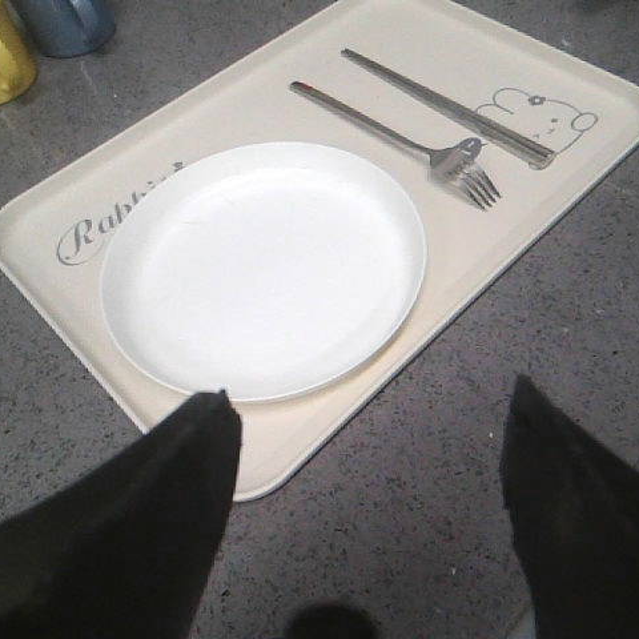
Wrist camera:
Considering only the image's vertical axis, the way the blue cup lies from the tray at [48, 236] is up.
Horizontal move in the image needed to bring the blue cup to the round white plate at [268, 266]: right.
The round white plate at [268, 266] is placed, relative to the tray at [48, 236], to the right in this shot.
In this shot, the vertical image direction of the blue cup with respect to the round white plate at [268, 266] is up.
